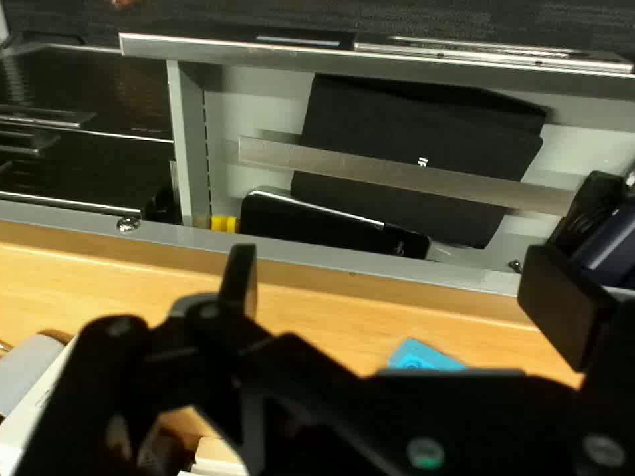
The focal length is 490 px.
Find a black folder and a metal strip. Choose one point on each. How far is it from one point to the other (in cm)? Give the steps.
Black folder: pixel (407, 119), depth ≈ 42.3 cm
Metal strip: pixel (373, 169), depth ≈ 45.2 cm
Offset across the image ≈ 4.7 cm
Depth offset = 45.2 − 42.3 = 2.9 cm
Straight-line distance = √(offset across the image² + depth offset²) = √(4.7² + 2.9²) = 5.5 cm
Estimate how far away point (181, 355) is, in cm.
11.1
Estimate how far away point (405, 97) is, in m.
0.417
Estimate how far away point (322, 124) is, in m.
0.447
